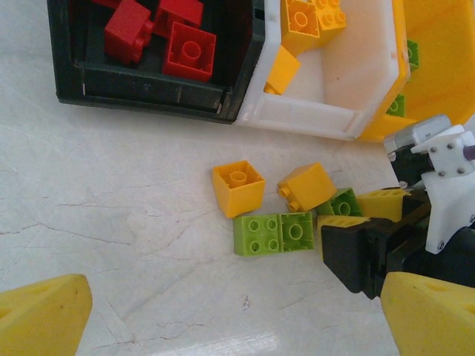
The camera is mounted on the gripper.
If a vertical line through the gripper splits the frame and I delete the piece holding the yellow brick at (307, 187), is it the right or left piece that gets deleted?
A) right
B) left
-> A)
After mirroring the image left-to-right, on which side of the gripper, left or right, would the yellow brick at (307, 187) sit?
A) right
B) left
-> B)
